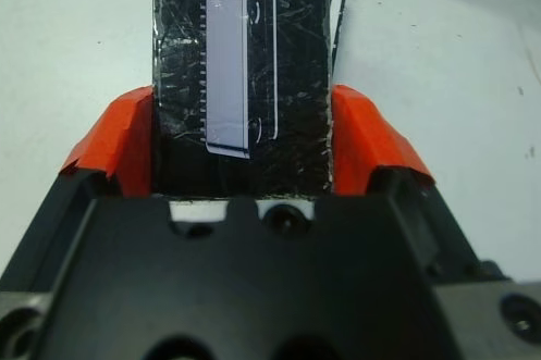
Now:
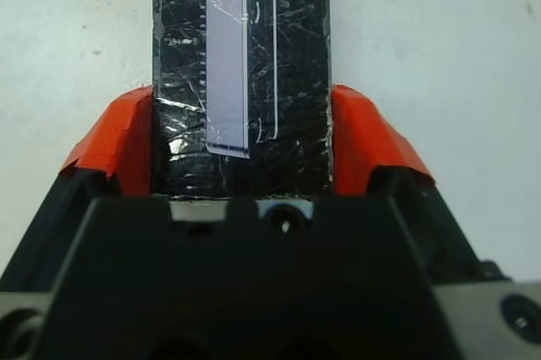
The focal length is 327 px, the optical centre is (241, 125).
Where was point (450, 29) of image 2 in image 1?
[445, 95]
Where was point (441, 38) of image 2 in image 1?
[437, 100]
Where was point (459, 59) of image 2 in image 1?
[451, 116]
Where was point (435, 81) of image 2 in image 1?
[430, 127]
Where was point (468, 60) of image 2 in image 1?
[459, 118]
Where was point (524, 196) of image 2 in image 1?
[504, 226]
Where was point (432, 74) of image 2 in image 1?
[428, 122]
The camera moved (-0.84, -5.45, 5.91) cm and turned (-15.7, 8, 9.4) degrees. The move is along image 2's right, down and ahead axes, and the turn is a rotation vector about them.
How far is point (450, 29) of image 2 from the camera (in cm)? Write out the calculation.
Same point in image 1: (445, 95)
Lens distortion: small
Corrected for the turn = (445, 95) rotated by (15.7, -8, -9.4) degrees = (384, -24)
Disparity in x = 384 − 450 = -66 px
Pixels from centre = 384 − 241 = 143 px
Depth = (focal length × move right − pixels from centre × move ahead) / disparity = (327 × (-0.84) − 143 × 5.91) / (-66) = (-274.68 − 845.13) / (-66) = -1119.81 / (-66) = 17.0 cm
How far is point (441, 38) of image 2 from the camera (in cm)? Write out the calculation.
Same point in image 1: (437, 100)
Lens distortion: small
Corrected for the turn = (437, 100) rotated by (15.7, -8, -9.4) degrees = (377, -18)
Disparity in x = 377 − 441 = -64 px
Pixels from centre = 377 − 241 = 136 px
Depth = (focal length × move right − pixels from centre × move ahead) / disparity = (327 × (-0.84) − 136 × 5.91) / (-64) = (-274.68 − 803.76) / (-64) = -1078.44 / (-64) = 16.9 cm
